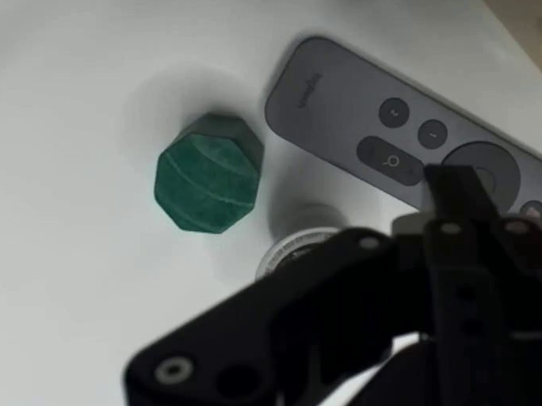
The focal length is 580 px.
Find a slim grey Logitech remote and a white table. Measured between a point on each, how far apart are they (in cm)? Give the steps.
Slim grey Logitech remote: pixel (413, 126), depth ~ 25.4 cm
White table: pixel (28, 294), depth ~ 26.2 cm
Gap across the image ~ 18.8 cm
Depth gap = 26.2 - 25.4 = 0.8 cm
Distance = sqrt(gap across the image**2 + depth gap**2) = sqrt(18.8**2 + 0.8**2) = 18.8 cm
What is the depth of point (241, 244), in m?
0.265
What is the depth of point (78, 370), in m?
0.272
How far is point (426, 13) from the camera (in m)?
0.248
